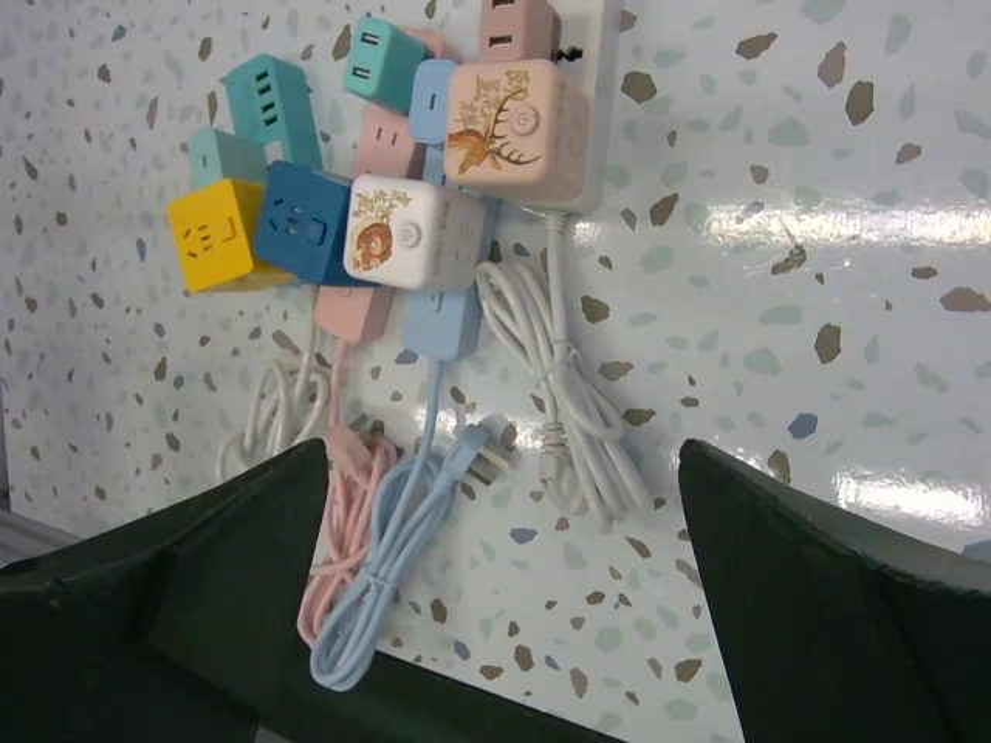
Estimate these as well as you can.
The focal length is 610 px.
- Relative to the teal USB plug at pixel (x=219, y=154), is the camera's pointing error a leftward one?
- no
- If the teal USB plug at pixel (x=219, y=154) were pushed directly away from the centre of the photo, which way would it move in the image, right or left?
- left
